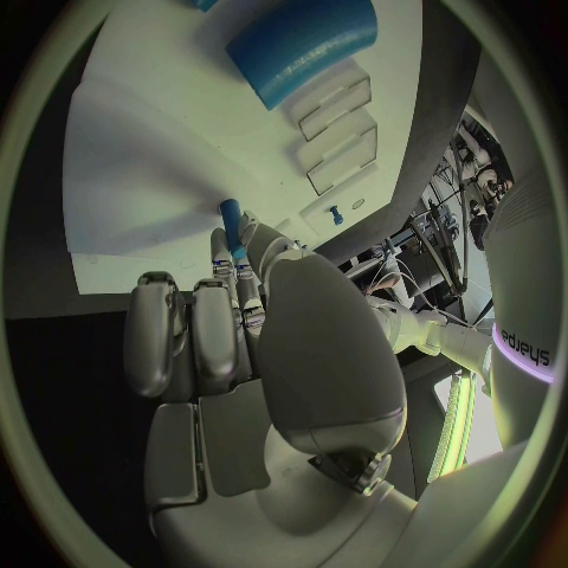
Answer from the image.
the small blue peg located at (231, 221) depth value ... 12cm
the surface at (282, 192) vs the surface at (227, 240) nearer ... The surface at (227, 240)
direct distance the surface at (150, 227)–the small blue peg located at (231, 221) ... 8cm
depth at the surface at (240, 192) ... 13cm
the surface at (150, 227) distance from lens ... 11cm
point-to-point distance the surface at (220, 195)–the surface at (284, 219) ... 9cm
